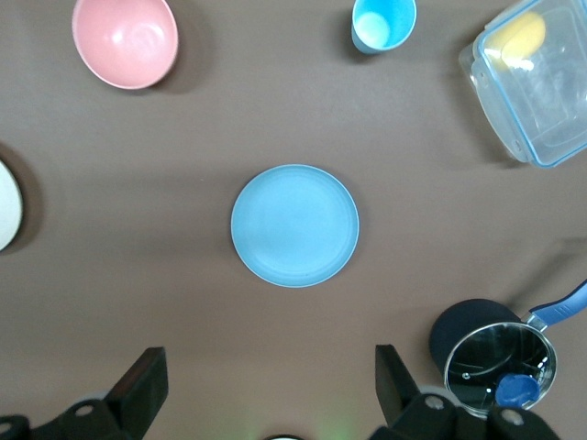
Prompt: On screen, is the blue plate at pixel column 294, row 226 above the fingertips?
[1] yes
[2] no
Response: 1

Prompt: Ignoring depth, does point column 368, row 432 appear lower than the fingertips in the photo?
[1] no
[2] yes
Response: 2

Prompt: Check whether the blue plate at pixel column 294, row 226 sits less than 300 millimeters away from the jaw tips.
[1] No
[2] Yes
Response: 1

